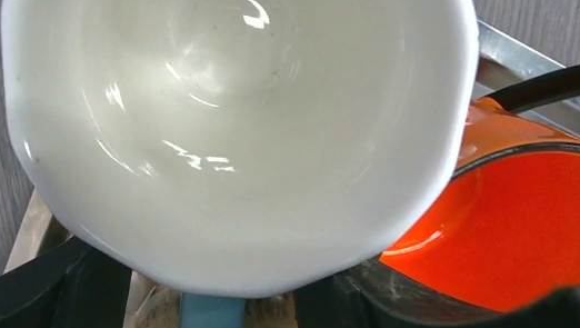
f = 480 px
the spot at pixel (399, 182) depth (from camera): 9 centimeters.
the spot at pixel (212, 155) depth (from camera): 9 centimeters.
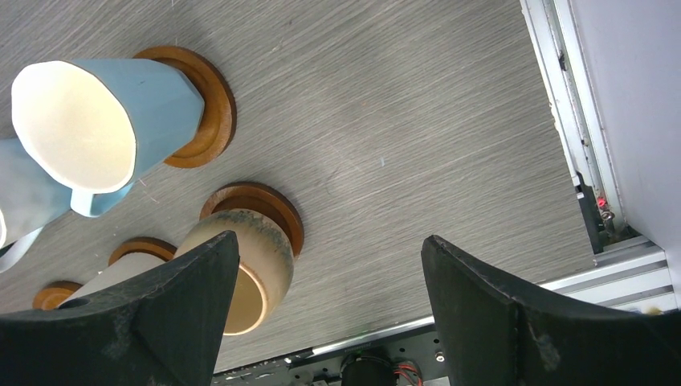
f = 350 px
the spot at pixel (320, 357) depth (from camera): 42 centimeters.
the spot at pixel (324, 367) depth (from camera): 42 centimeters.
